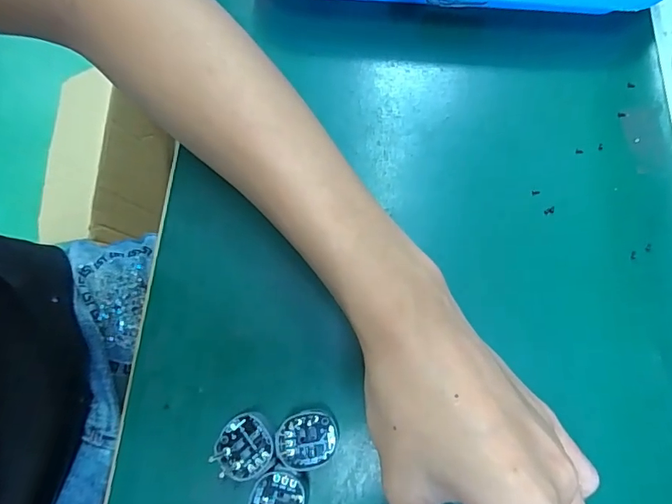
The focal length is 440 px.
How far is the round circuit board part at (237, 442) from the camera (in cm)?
21.1
